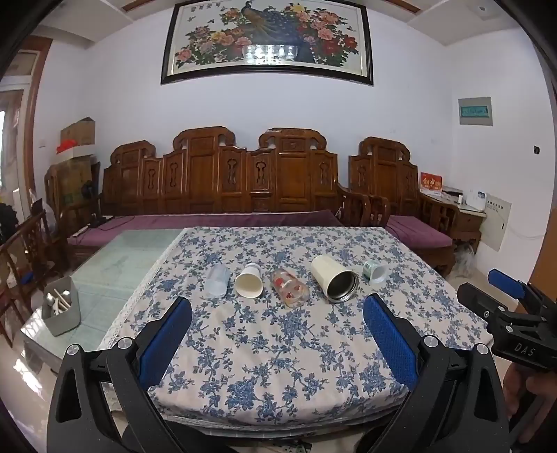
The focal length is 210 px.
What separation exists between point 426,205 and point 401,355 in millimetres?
1887

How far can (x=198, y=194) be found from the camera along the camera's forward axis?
1.547 metres

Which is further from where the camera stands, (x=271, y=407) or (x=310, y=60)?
(x=310, y=60)

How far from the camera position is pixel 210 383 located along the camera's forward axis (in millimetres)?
290

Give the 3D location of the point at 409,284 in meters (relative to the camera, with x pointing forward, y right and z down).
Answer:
(0.562, 0.407, 0.145)

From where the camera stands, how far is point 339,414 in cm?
25.9

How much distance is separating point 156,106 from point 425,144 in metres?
2.454

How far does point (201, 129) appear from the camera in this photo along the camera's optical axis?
1447mm

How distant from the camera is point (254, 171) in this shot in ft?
5.089

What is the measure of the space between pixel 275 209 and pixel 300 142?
0.561 m

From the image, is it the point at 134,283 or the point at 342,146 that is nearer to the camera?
the point at 134,283

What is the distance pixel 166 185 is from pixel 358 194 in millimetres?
1422

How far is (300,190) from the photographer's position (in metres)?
1.582

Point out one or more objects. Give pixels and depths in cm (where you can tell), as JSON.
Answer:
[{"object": "cream metal-lined cup", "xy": [334, 281]}, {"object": "table", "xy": [265, 366], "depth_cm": 33.6}]

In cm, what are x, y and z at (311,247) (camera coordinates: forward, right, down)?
(79.5, 12.6, 4.0)

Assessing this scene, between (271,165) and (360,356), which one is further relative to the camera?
(271,165)

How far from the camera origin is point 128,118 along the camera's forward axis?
1360mm

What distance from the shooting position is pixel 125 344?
0.062 m
